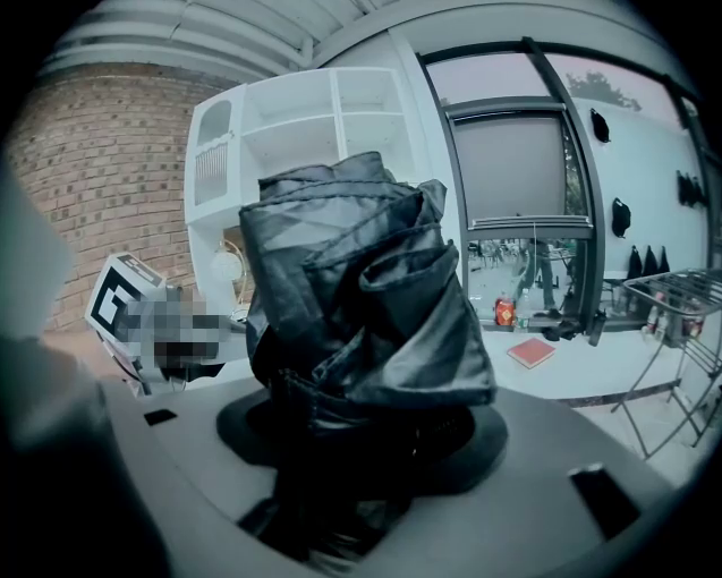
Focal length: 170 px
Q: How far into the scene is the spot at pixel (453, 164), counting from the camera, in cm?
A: Around 78.1 centimeters.
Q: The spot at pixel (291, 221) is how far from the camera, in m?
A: Around 0.065 meters.
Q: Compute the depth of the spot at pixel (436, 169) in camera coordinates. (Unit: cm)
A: Around 64.7 centimeters.
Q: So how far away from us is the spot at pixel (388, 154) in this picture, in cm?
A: Around 73.9 centimeters.
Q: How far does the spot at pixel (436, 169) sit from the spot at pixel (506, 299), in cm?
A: Around 96.8 centimeters.
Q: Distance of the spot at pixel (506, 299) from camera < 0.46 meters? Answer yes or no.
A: No.
